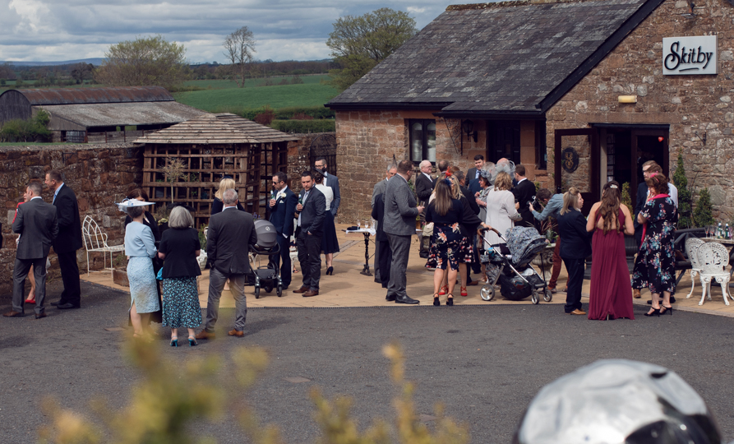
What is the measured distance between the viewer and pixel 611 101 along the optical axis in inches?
636

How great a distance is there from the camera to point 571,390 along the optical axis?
279 centimetres

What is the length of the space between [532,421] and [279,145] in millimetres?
13886

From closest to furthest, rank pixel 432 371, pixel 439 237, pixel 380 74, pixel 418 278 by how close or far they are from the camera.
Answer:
pixel 432 371, pixel 439 237, pixel 418 278, pixel 380 74

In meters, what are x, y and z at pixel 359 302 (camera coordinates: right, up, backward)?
(-0.11, -1.07, -12.30)

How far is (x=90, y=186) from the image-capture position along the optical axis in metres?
14.4

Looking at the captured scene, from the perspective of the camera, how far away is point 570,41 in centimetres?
2160

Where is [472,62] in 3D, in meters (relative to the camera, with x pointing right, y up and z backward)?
(2.57, 3.92, -22.52)

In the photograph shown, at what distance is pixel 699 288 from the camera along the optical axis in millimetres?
13276

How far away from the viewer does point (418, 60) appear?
23847 mm

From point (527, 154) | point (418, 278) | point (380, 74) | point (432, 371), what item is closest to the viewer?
point (432, 371)

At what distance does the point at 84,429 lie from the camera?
64.6 inches

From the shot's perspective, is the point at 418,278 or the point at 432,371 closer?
the point at 432,371

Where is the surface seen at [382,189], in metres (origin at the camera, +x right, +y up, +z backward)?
(0.20, 0.44, -12.29)

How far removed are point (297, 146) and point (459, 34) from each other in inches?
255

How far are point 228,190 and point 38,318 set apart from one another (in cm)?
328

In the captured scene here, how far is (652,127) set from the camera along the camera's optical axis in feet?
51.5

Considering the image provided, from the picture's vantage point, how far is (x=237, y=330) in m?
10.3

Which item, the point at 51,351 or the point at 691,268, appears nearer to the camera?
the point at 51,351

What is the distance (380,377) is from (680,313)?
15.5ft

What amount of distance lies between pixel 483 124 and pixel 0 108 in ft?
124

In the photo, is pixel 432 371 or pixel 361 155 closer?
pixel 432 371

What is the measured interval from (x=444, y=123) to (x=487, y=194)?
8.72 meters
